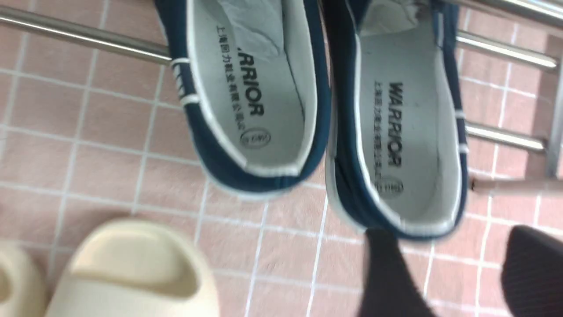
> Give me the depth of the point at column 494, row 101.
34.2 cm
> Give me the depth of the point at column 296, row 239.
31.2 cm
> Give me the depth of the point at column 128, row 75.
28.9 cm
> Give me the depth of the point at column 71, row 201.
28.3 cm
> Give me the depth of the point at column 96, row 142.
28.6 cm
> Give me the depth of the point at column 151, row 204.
29.3 cm
